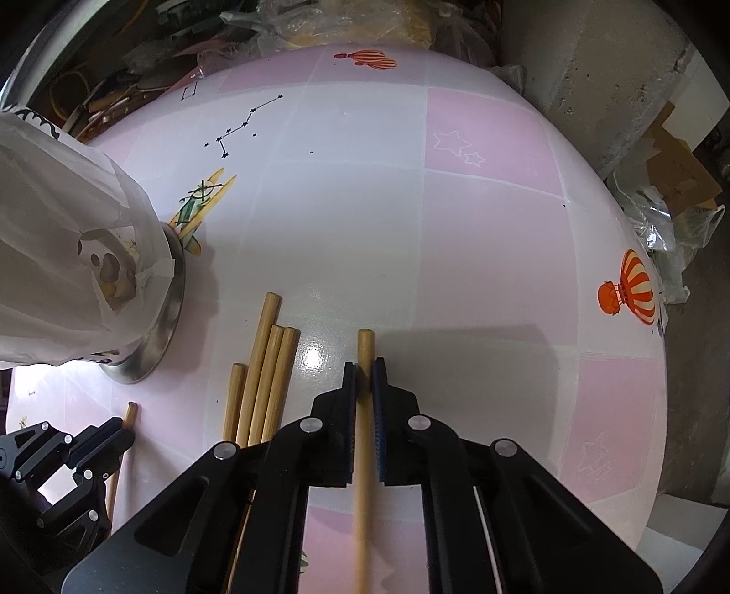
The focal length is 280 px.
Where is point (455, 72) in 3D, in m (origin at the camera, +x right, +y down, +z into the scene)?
(0.085, -0.207, 0.181)

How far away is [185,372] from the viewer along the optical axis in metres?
0.137

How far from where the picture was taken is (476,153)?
15.5cm

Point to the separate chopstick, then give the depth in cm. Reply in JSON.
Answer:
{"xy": [364, 457], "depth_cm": 11.9}

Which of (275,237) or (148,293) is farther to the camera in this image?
(275,237)

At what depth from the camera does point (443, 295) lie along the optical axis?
13.5 centimetres

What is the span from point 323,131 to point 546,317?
18.2cm

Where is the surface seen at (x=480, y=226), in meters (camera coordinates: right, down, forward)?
(0.066, -0.042, 0.142)

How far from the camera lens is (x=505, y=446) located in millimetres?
66

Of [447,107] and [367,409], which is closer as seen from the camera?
[367,409]

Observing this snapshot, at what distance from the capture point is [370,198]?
0.496ft

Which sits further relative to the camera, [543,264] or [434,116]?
[434,116]

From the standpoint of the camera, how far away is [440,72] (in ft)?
0.594

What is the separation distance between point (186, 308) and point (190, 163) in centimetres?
12.5

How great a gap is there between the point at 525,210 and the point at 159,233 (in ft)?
0.689

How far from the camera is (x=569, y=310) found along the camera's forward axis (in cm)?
12.6

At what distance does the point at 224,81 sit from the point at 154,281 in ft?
0.776

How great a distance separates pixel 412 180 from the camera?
0.152 m
